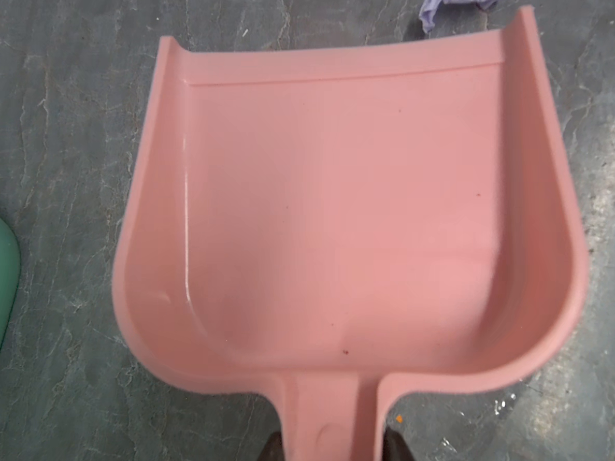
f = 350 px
can see the empty pink dustpan - true
